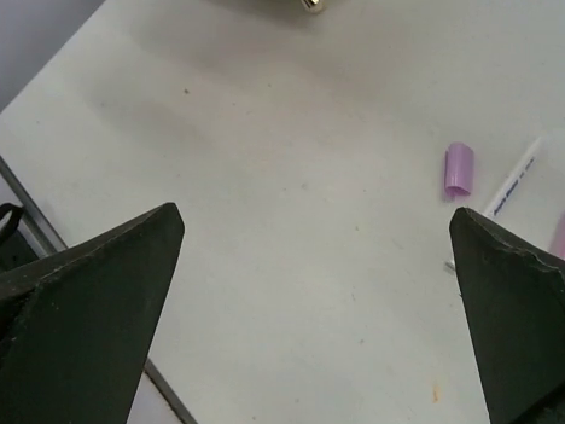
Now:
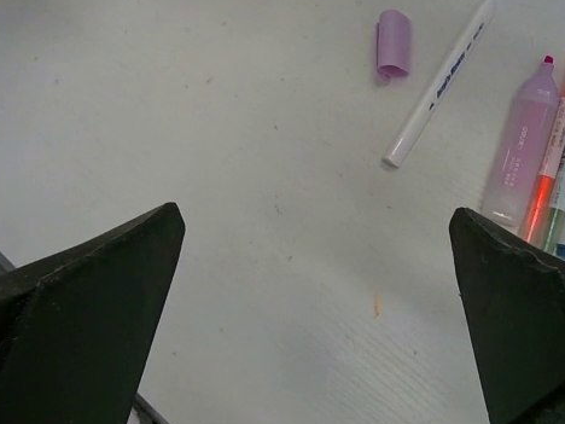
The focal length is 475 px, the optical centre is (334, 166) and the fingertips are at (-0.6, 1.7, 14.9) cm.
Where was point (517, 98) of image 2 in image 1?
[562, 221]
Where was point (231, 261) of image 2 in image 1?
[310, 340]
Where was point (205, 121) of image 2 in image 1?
[298, 218]
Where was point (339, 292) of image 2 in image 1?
[403, 376]
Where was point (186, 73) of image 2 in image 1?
[285, 179]
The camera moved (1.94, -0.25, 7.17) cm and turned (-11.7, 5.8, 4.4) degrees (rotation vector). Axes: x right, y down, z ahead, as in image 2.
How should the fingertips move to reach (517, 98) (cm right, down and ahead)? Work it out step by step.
Same point in image 1: (562, 221)
Lens distortion: small, but there's too little parallax to triangulate reliably
Depth by eye ≈ 28.1 cm
Right of the camera = (x − centre x) × depth / focal length = (517 − 334) × 28.1 / 475 = 10.8 cm
Down from the camera = (y − centre y) × depth / focal length = (98 − 166) × 28.1 / 475 = -4.0 cm
From the fingertips = (right, down, depth) − fingertips = (10.8, -4.0, 28.1) − (-0.6, 1.7, 14.9) = (11.4, -5.7, 13.2) cm
Is that point where the fingertips would close? no
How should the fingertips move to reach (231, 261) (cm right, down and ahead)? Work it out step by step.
Same point in image 1: (310, 340)
Lens distortion: small
Corrected for the turn = (310, 340) rotated by (11.7, -5.8, -4.4) degrees = (273, 240)
Shift in x = 273 − 231 = 42 px
Pixels from centre = 273 − 334 = -61 px
Depth = (focal length × move right − pixels from centre × move ahead) / shift = (475 × 1.94 − (-61) × 7.17) / 42 = (921.5 − (-437.37)) / 42 = 1358.87 / 42 = 32.4 cm
Right of the camera = (x − centre x) × depth / focal length = (231 − 334) × 32.4 / 475 = -7.0 cm
Down from the camera = (y − centre y) × depth / focal length = (261 − 166) × 32.4 / 475 = 6.5 cm
From the fingertips = (right, down, depth) − fingertips = (-7.0, 6.5, 32.4) − (-0.6, 1.7, 14.9) = (-6.4, 4.8, 17.5) cm
Is that point where the fingertips would close? no
